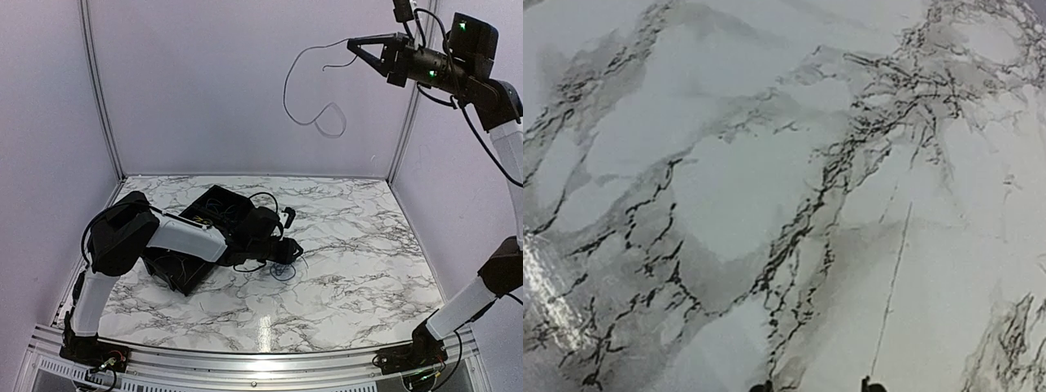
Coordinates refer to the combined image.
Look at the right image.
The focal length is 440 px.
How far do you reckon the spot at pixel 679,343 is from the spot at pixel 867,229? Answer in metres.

Approx. 0.085 meters.

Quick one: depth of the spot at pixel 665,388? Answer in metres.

Approx. 0.119 meters.

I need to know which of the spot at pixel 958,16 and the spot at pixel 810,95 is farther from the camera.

The spot at pixel 958,16.

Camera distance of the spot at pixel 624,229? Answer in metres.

Approx. 0.133 meters.

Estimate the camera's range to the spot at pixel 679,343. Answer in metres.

Approx. 0.126 meters.

